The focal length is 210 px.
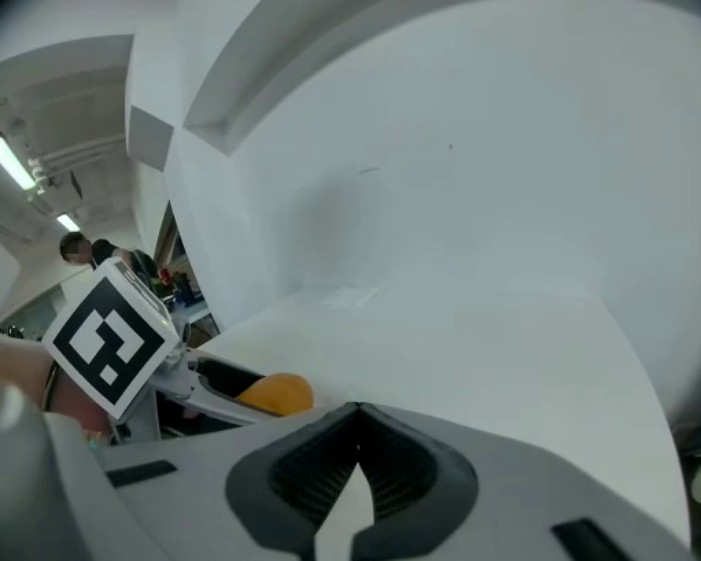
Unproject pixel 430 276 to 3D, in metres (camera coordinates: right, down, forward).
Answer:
(0.173, -0.011, 0.433)

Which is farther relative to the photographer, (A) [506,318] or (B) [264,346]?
(B) [264,346]

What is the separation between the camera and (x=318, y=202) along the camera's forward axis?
54.3cm

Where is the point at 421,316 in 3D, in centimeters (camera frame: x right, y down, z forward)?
(12.8, 6.3, 35.5)

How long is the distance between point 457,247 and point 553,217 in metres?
0.18

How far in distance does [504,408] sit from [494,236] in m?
0.29

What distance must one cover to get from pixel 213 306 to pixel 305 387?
0.95 metres

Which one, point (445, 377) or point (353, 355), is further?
point (353, 355)

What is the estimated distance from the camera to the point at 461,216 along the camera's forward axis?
0.35m

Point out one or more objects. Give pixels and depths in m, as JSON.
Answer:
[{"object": "food", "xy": [277, 391], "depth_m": 0.181}]

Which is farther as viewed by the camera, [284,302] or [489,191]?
[284,302]

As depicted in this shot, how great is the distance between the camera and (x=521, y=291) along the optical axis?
32.0 cm

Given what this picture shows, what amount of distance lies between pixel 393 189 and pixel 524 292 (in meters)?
0.33

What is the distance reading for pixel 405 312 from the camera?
38.5cm

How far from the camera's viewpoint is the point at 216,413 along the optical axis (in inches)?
4.81

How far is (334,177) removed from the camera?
0.48 m

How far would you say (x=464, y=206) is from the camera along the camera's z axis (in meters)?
0.34

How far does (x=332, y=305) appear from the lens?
0.51m
